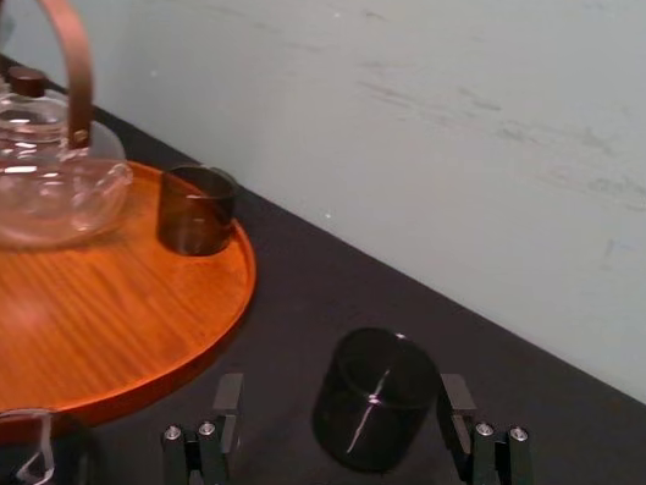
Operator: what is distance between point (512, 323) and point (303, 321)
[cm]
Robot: A string stretched from point (512, 323) to point (303, 321) would measure 22.5 centimetres.
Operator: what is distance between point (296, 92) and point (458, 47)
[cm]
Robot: A string stretched from point (296, 92) to point (458, 47) would measure 18.1 centimetres.
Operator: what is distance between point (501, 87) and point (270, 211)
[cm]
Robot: A string stretched from point (501, 87) to point (270, 211) would measure 27.3 centimetres.
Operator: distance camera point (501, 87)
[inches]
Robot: Looking through the camera, point (501, 87) is about 16.8 inches away.
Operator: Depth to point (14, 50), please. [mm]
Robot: Point (14, 50) lies at roughly 777 millimetres from the camera.
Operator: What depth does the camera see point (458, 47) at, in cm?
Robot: Measured from the camera, point (458, 47) is 43.5 centimetres away.
